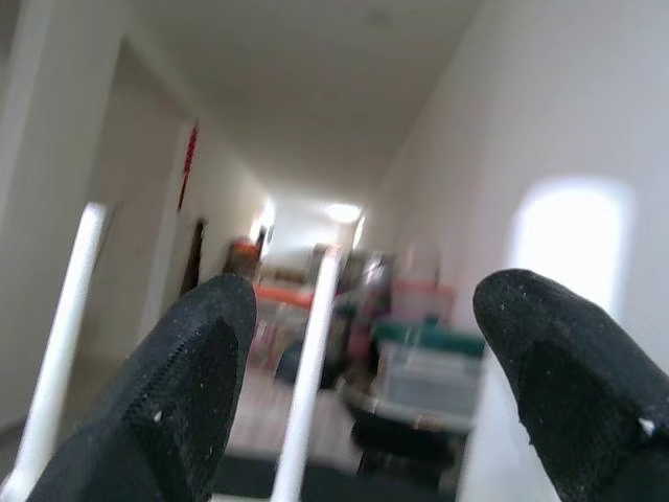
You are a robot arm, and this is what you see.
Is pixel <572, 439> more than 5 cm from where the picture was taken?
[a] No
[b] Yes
[b]

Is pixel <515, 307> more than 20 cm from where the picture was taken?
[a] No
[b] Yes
[a]

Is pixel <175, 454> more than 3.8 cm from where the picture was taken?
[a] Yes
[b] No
[a]

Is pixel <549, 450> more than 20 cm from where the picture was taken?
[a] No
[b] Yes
[a]

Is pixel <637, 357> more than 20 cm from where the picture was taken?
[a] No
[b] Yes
[a]

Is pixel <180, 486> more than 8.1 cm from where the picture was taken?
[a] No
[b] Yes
[a]

